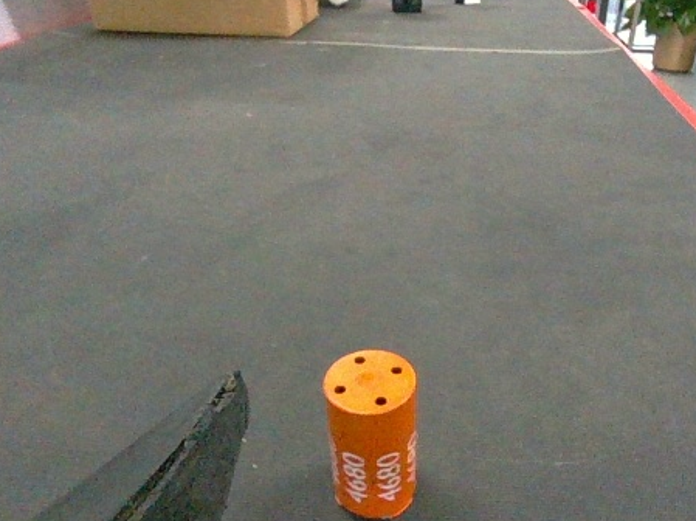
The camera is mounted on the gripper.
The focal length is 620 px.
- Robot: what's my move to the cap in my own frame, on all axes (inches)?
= 1.4 left; 5.9 down; 5.1 forward
